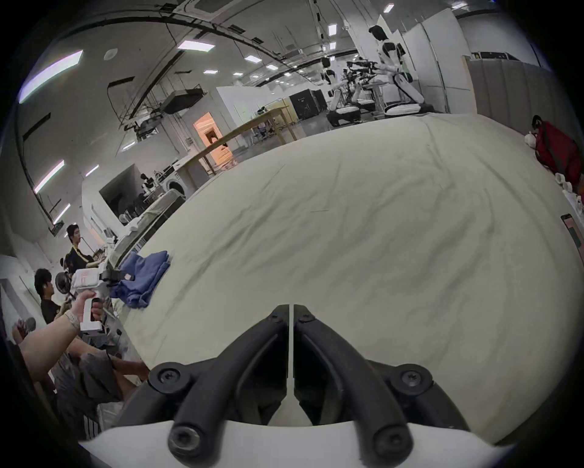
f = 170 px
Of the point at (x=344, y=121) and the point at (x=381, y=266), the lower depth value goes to the point at (x=381, y=266).
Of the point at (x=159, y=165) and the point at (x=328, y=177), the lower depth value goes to the point at (x=328, y=177).
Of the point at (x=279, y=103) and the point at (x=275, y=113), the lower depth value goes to the point at (x=275, y=113).
